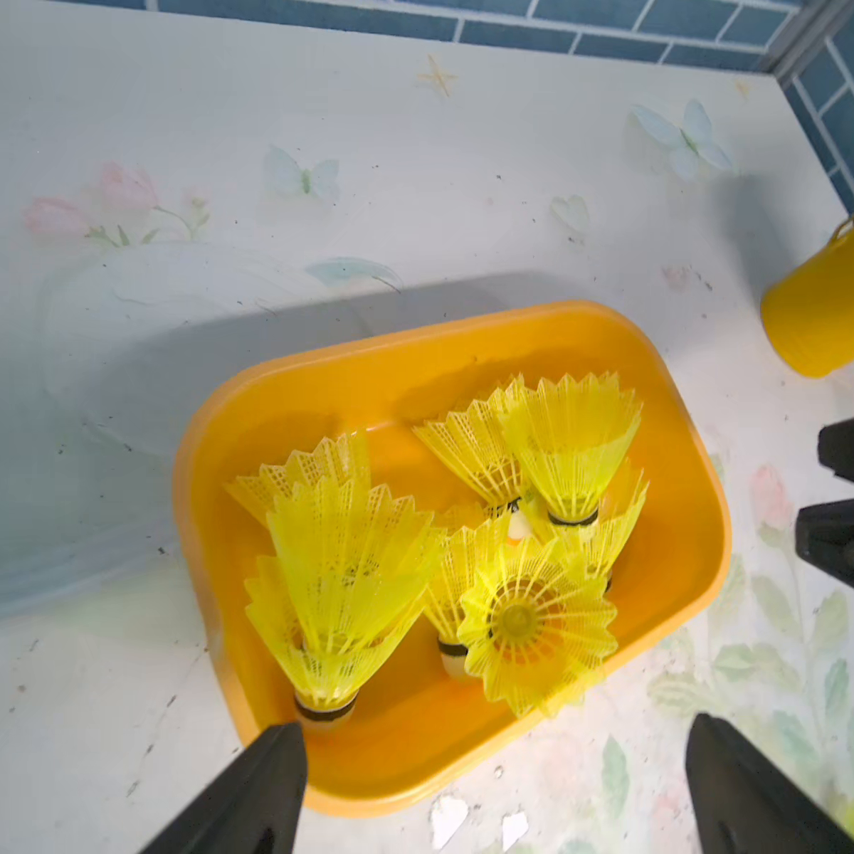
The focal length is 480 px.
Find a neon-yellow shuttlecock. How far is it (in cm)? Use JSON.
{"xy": [536, 635], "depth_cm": 22.0}
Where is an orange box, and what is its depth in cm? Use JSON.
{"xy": [389, 389], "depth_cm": 24.1}
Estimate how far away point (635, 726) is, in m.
0.275
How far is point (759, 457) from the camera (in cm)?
37.7
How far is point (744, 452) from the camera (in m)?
0.372
